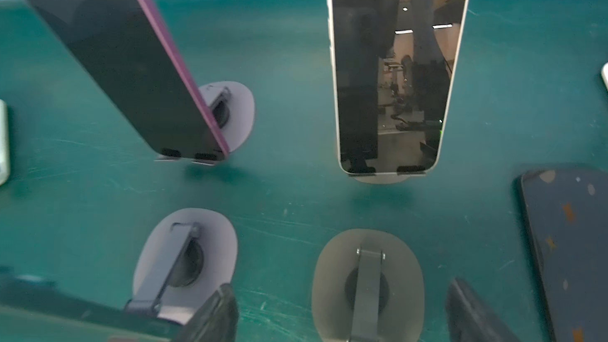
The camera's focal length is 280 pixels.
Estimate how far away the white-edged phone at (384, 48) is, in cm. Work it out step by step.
Physical size ≈ 7.1 cm
Opposite edges: (331, 50), (459, 46)
Apparent size = √((459 − 331)² + (50 − 46)²) = 128 px
Distance = focal length × physical size ÷ apparent size = 280 × 7.1 ÷ 128 = 15.5 cm
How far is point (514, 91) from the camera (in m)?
0.268
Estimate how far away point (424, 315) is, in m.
0.199
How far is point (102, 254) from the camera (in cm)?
23.7
